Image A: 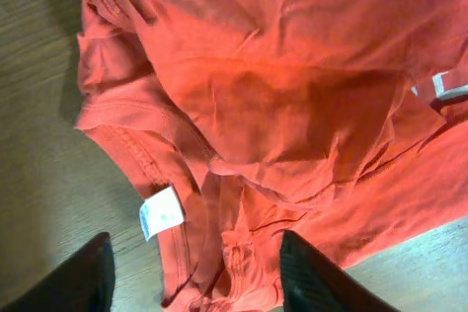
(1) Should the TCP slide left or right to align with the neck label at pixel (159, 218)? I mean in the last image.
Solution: left
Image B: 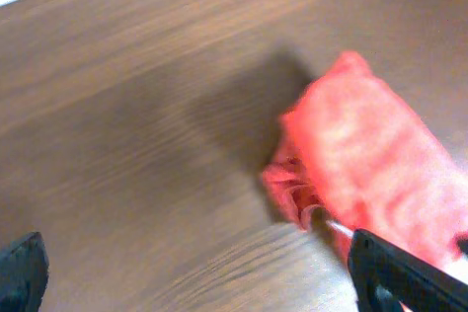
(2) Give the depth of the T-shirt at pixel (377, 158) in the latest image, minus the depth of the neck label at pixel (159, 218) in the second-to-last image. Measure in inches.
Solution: 3.2
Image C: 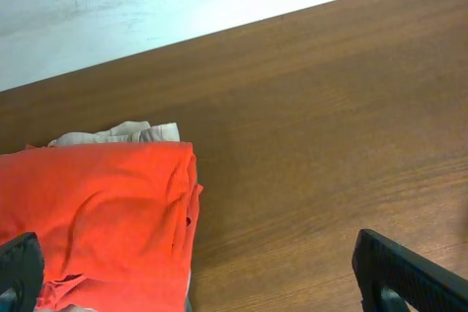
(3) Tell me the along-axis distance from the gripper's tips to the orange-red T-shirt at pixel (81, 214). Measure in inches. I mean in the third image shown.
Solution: 7.3
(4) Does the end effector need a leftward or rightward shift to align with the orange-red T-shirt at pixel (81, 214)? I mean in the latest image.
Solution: left
